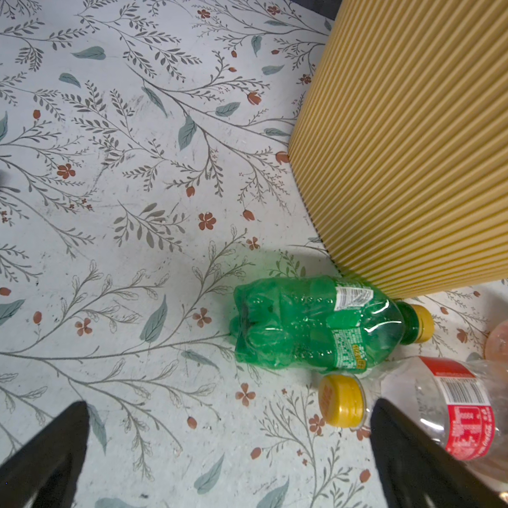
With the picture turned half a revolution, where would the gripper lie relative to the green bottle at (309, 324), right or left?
Right.
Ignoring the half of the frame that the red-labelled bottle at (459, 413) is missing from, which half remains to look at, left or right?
Right.
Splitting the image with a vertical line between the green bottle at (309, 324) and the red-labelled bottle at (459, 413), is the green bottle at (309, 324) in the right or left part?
Left.
